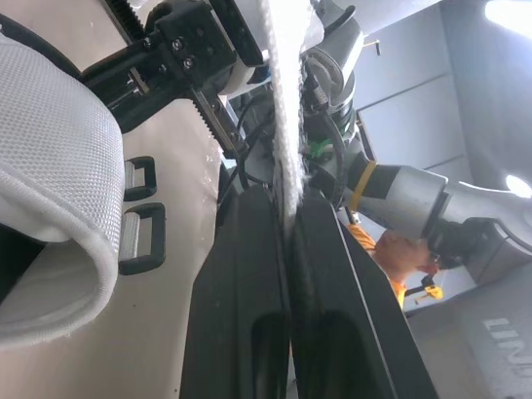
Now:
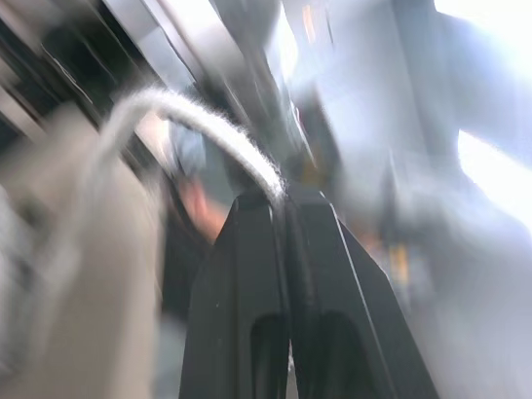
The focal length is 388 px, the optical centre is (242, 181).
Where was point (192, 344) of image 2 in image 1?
on the gripper
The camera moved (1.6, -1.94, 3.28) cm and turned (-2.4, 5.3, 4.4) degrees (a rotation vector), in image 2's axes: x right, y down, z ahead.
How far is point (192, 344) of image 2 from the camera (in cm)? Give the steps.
In image 1: it moves with the camera, so can't triangulate
Estimated depth ~ 5.6 cm
